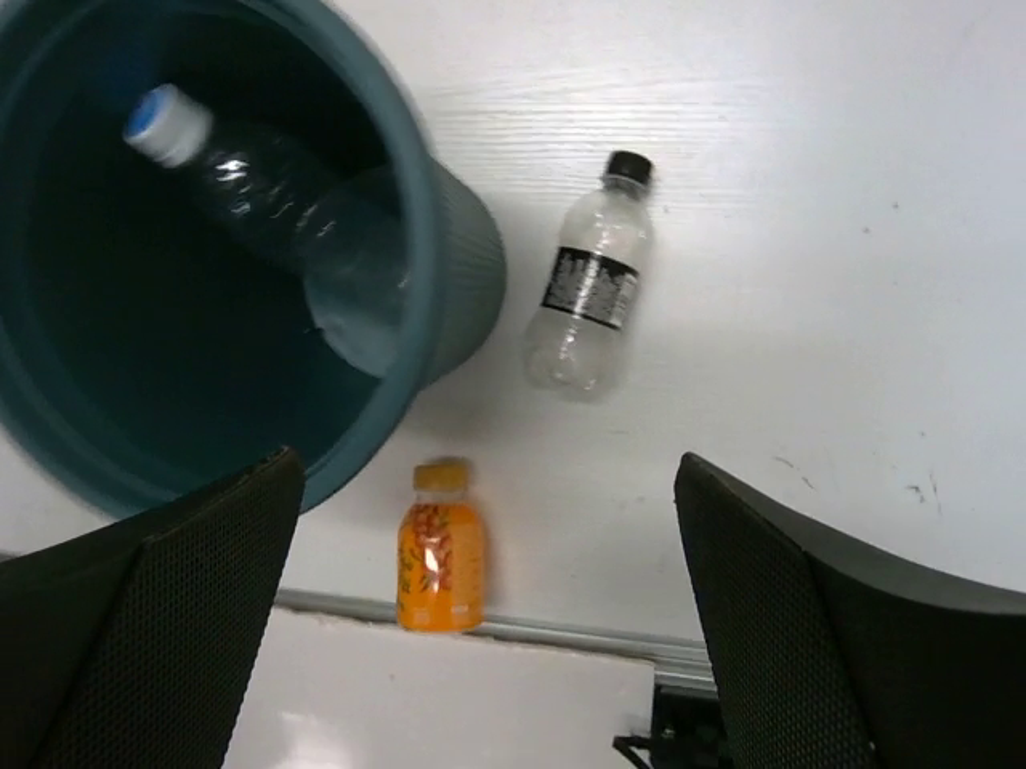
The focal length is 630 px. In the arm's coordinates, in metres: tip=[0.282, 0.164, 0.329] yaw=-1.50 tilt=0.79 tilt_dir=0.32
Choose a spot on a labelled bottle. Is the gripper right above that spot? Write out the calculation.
Labelled bottle: at (574, 332)
Spot straight below the gripper: (602, 368)
Gap right in the picture ~ -0.016 m
Gap up in the picture ~ 0.024 m
Picture right, in the arm's axes = (cos(yaw), sin(yaw)) = (cos(-1.50), sin(-1.50)) = (0.071, -0.997)
Picture up, in the arm's axes = (-sin(yaw), cos(yaw)) = (0.997, 0.071)
Move = gap right * picture right + gap up * picture up = -0.016 * (0.071, -0.997) + 0.024 * (0.997, 0.071) = (0.023, 0.018) m
Goal = tip + move = (0.282, 0.164) + (0.023, 0.018) = (0.305, 0.182) m
Length of the move = sqrt(0.023**2 + 0.018**2) = 0.029 m
Lined up (within 0.02 m)? 0.029 >= 0.02, so no
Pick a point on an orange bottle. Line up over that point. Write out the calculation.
Orange bottle: at (440, 599)
Spot straight below the gripper: (602, 368)
Gap right in the picture ~ -0.105 m
Gap up in the picture ~ -0.162 m
Picture right, in the arm's axes = (cos(yaw), sin(yaw)) = (cos(-1.50), sin(-1.50)) = (0.071, -0.997)
Picture up, in the arm's axes = (-sin(yaw), cos(yaw)) = (0.997, 0.071)
Move = gap right * picture right + gap up * picture up = -0.105 * (0.071, -0.997) + (-0.162) * (0.997, 0.071) = (-0.169, 0.093) m
Goal = tip + move = (0.282, 0.164) + (-0.169, 0.093) = (0.113, 0.257) m
Length of the move = sqrt((-0.169)**2 + 0.093**2) = 0.193 m
Lined up already (within 0.02 m)? 0.193 >= 0.02, so no
